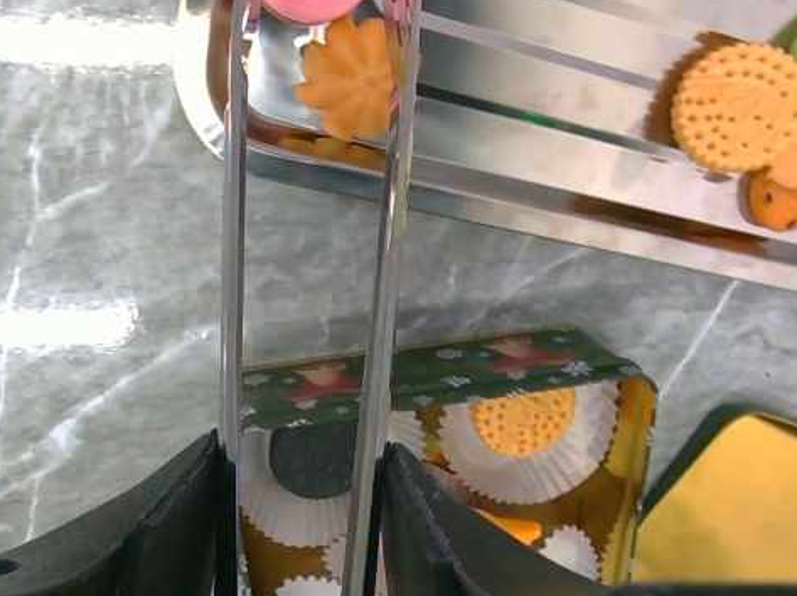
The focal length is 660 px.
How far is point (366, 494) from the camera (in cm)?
13.6
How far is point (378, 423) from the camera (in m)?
0.14
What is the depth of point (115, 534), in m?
0.09
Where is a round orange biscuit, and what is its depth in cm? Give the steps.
Pixel: (742, 105)
Edges: (741, 42), (741, 170)
Span in pixels = 170 - 42 = 128 px
Real span ≈ 4.7 cm
Depth = focal length · real span / span in pixels = 660 · 4.7 / 128 = 24.2 cm
